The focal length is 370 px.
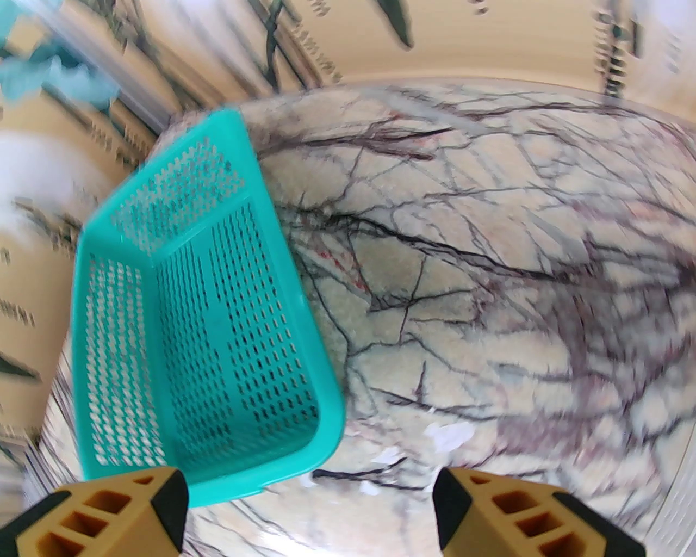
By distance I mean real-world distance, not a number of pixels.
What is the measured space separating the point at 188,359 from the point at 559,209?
1.292ft

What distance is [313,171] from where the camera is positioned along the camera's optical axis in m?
0.40

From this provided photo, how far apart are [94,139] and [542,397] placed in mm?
762

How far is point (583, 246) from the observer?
0.778 ft

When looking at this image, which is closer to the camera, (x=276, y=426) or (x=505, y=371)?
(x=505, y=371)

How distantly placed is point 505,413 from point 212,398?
0.27 meters

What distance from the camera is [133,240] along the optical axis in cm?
43.0

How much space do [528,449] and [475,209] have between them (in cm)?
20.5

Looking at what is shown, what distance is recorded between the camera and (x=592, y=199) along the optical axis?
9.61 inches

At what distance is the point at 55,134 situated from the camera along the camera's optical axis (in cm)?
48.0

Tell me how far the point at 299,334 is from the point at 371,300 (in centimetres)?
11.9

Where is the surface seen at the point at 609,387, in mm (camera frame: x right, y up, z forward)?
(220, -79, 190)

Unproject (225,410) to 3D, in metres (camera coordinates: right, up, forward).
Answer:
(-0.084, -0.122, 0.326)

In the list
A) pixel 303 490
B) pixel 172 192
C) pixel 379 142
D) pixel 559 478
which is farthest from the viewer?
pixel 172 192

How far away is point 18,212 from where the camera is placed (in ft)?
1.49

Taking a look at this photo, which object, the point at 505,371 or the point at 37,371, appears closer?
the point at 505,371

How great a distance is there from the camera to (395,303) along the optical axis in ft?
0.97

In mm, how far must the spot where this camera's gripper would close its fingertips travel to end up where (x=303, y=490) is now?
216

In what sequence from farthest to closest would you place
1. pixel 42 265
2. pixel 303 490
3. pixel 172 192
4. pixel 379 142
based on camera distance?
pixel 42 265
pixel 172 192
pixel 379 142
pixel 303 490

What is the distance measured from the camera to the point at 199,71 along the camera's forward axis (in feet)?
1.71

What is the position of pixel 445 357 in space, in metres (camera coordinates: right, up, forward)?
(0.100, -0.058, 0.262)

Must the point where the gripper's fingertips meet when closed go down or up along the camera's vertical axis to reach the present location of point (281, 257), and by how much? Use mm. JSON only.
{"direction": "up", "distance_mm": 64}

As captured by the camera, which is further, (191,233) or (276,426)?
(191,233)

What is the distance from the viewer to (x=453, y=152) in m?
0.33

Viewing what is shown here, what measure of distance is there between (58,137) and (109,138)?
11.5 cm

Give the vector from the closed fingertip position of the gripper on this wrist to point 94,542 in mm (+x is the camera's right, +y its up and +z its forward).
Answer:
(-44, -1, -45)

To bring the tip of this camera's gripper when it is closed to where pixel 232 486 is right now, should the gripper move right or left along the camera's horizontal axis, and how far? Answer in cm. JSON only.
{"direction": "left", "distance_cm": 4.9}
